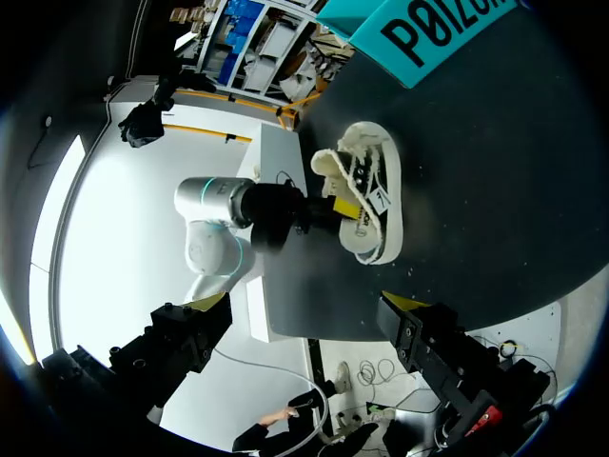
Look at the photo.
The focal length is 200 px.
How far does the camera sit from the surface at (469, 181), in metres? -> 0.196
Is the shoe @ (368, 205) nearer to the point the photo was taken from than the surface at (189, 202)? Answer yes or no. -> Yes.
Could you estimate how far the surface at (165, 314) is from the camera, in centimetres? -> 6.2
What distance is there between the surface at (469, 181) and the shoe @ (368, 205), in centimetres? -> 15.2
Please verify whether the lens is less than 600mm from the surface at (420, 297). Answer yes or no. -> Yes.
